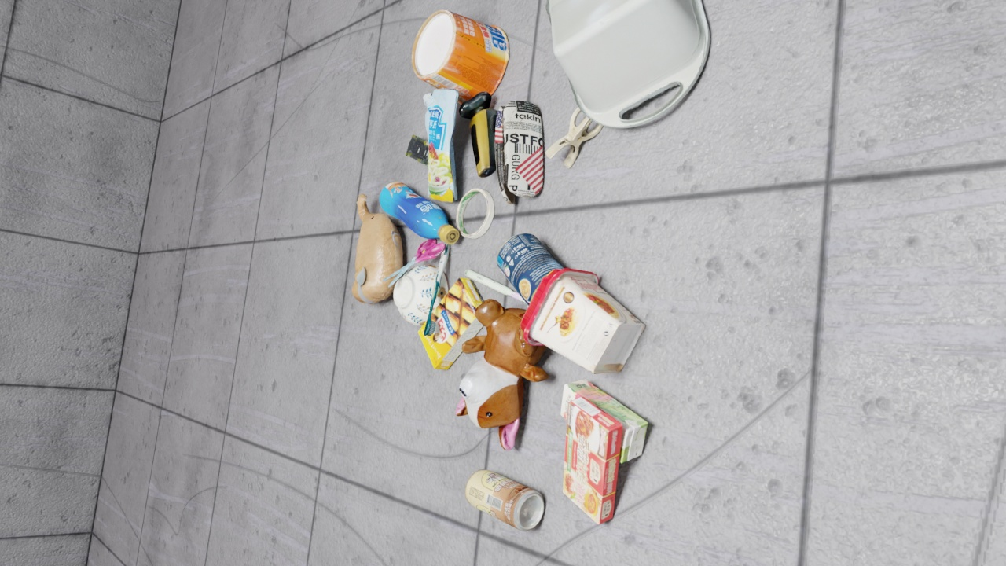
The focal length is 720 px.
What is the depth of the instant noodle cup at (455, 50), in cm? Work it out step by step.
Edge pixels: (413, 42), (505, 71)
Physical span ≈ 16.7 cm
Apparent span = √((505 - 413)² + (71 - 42)²) = 96 px
Distance = focal length · physical span / apparent span = 720 · 16.7 / 96 = 125.2 cm
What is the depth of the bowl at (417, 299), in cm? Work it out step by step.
Edge pixels: (423, 264), (411, 324)
Physical span ≈ 10.7 cm
Apparent span = √((423 - 411)² + (324 - 264)²) = 61 px
Distance = focal length · physical span / apparent span = 720 · 10.7 / 61 = 126.3 cm
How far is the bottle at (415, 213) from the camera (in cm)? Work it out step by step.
Edge pixels: (381, 191), (458, 239)
Physical span ≈ 16.5 cm
Apparent span = √((458 - 381)² + (239 - 191)²) = 91 px
Distance = focal length · physical span / apparent span = 720 · 16.5 / 91 = 130.5 cm
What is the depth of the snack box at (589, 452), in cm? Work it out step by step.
Edge pixels: (597, 407), (585, 513)
Physical span ≈ 13.7 cm
Apparent span = √((597 - 585)² + (513 - 407)²) = 107 px
Distance = focal length · physical span / apparent span = 720 · 13.7 / 107 = 92.2 cm
